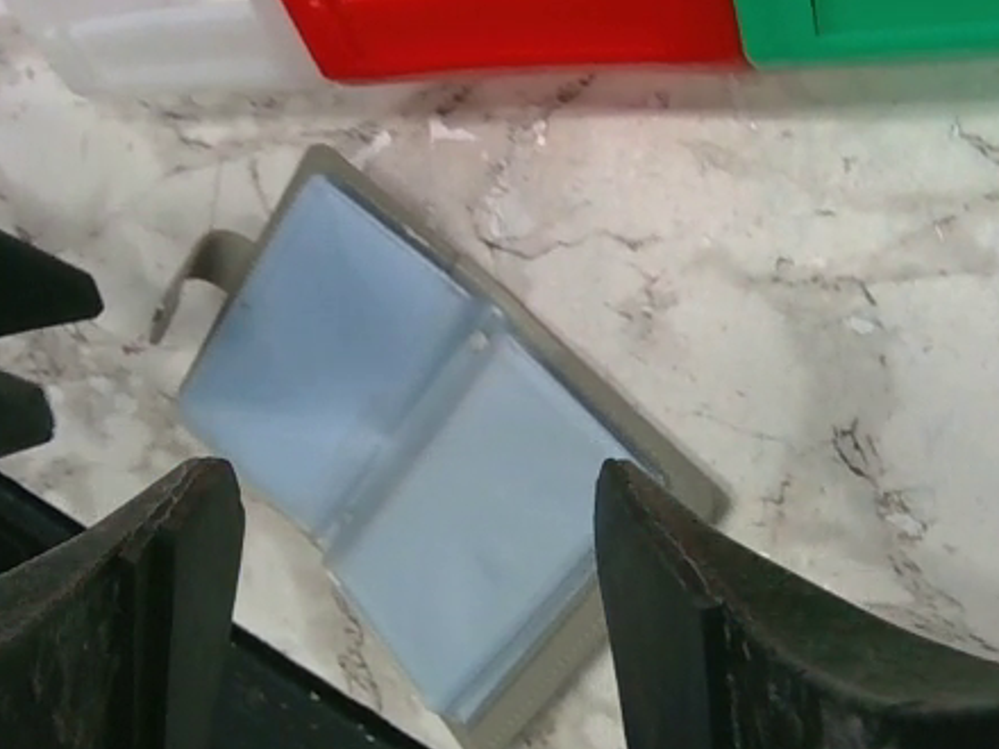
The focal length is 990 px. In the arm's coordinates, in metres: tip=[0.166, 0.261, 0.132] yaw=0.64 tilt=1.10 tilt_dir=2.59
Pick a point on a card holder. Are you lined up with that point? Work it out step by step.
Card holder: pixel (432, 443)
Going straight down, the gripper lands at: (711, 469)
Offset right in the image ≈ -0.075 m
Offset up in the image ≈ 0.008 m
Image right, in the arm's axes = (cos(yaw), sin(yaw)) = (cos(0.64), sin(0.64)) = (0.802, 0.597)
Image up, in the arm's axes = (-sin(yaw), cos(yaw)) = (-0.597, 0.802)
Move = offset right · image right + offset up · image up = -0.075 · (0.802, 0.597) + 0.008 · (-0.597, 0.802) = (-0.065, -0.038) m
Target = tip + move = (0.166, 0.261) + (-0.065, -0.038) = (0.101, 0.223) m
Distance to move = √((-0.065)² + (-0.038)²) = 0.075 m
Lined up (within 0.02 m)? 0.075 ≥ 0.02, so no
